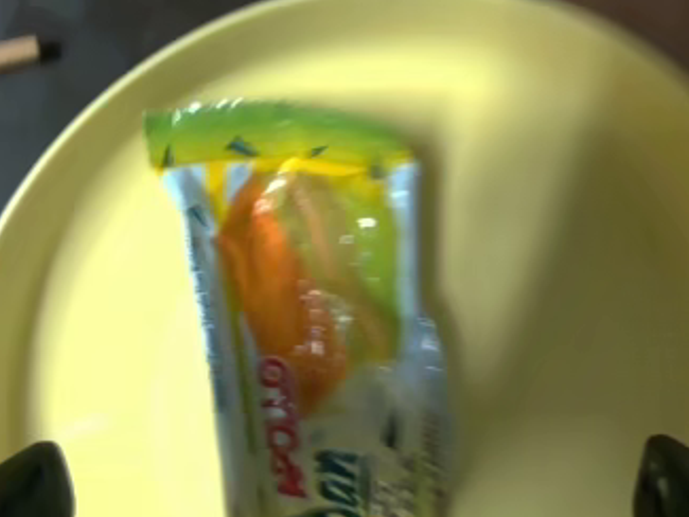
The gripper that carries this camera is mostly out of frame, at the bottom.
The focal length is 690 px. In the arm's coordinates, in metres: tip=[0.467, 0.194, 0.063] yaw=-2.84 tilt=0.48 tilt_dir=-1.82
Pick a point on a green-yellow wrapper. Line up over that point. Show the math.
Green-yellow wrapper: at (306, 337)
Where the gripper would land: (269, 401)
Gap right in the picture ≈ 0.009 m
Gap up in the picture ≈ 0.014 m
Picture right, in the arm's axes = (cos(yaw), sin(yaw)) = (cos(-2.84), sin(-2.84)) = (-0.955, -0.297)
Picture up, in the arm's axes = (-sin(yaw), cos(yaw)) = (0.297, -0.955)
Move = gap right * picture right + gap up * picture up = 0.009 * (-0.955, -0.297) + 0.014 * (0.297, -0.955) = (-0.004, -0.016) m
Goal = tip + move = (0.467, 0.194) + (-0.004, -0.016) = (0.463, 0.178) m
Distance to move = sqrt((-0.004)^2 + (-0.016)^2) = 0.016 m
Lined up before moving (within 0.02 m)? 0.016 < 0.02, so yes
